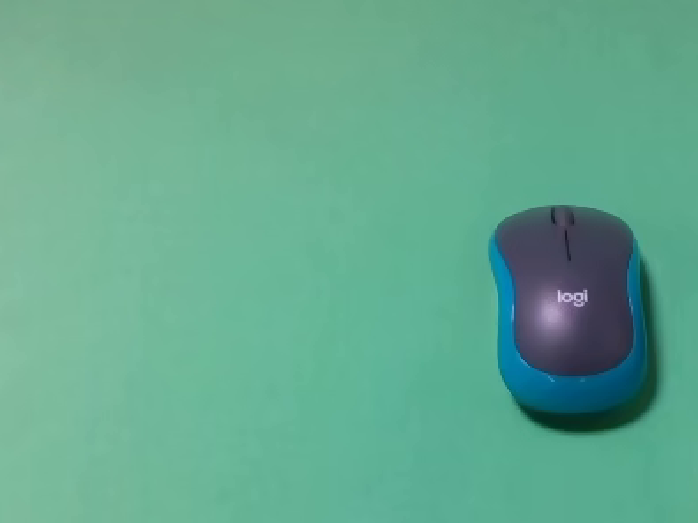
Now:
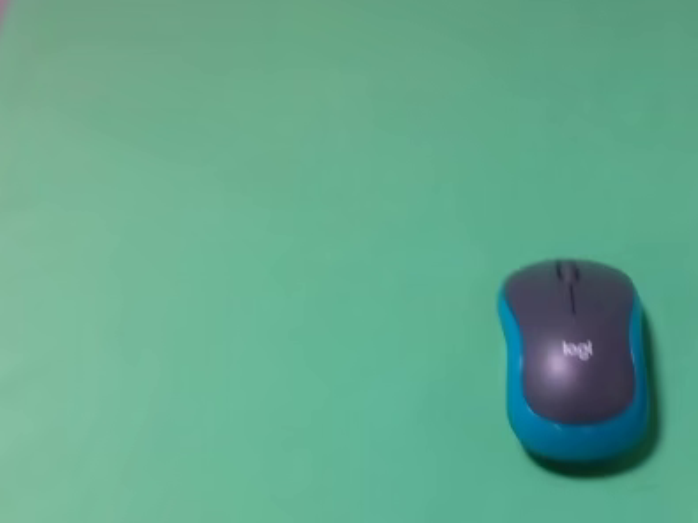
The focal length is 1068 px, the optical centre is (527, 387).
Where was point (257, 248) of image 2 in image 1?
[238, 194]
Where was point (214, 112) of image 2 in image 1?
[194, 53]
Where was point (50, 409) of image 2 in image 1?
[22, 360]
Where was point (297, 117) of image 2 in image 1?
[281, 59]
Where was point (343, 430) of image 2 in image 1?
[328, 382]
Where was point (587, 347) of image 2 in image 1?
[583, 295]
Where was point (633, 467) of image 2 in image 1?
[630, 421]
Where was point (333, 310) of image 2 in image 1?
[318, 258]
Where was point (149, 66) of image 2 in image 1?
[126, 6]
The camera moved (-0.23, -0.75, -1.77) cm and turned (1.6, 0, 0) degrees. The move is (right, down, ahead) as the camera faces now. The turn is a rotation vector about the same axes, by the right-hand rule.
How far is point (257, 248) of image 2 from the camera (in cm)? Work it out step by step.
In image 1: (238, 194)
Lens distortion: small
Corrected for the turn = (238, 194) rotated by (-1.6, 0, 0) degrees = (239, 225)
Parallax in y = 225 − 248 = -23 px
Pixels from centre = 225 − 387 = -162 px
Depth = (focal length × move down − pixels from centre × move ahead) ÷ parallax = (1068 × (-0.75) − (-162) × (-1.77)) ÷ (-23) = (-801 − 286.74) ÷ (-23) = -1087.74 ÷ (-23) = 47.3 cm
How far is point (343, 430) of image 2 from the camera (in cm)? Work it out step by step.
In image 1: (328, 382)
Lens distortion: small
Corrected for the turn = (328, 382) rotated by (-1.6, 0, 0) degrees = (328, 412)
Parallax in y = 412 − 430 = -18 px
Pixels from centre = 412 − 387 = 25 px
Depth = (focal length × move down − pixels from centre × move ahead) ÷ parallax = (1068 × (-0.75) − 25 × (-1.77)) ÷ (-18) = (-801 − (-44.25)) ÷ (-18) = -756.75 ÷ (-18) = 42.0 cm
